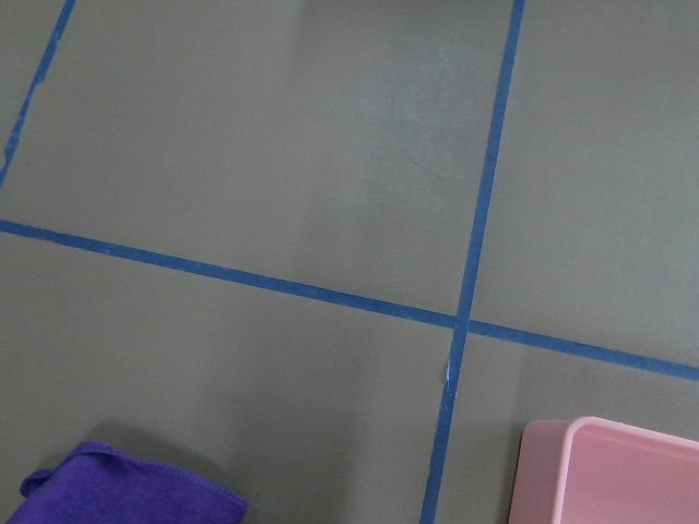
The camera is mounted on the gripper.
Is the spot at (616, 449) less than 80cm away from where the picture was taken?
Yep

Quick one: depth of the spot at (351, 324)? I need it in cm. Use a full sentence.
The spot at (351, 324) sits 38.9cm from the camera.

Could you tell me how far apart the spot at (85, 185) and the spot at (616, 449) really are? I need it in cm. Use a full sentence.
The estimated distance from the spot at (616, 449) to the spot at (85, 185) is 46.1cm.

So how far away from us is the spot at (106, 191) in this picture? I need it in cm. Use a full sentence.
Looking through the camera, the spot at (106, 191) is about 41.9cm away.

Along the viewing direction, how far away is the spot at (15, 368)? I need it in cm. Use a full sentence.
The depth of the spot at (15, 368) is 39.0cm.

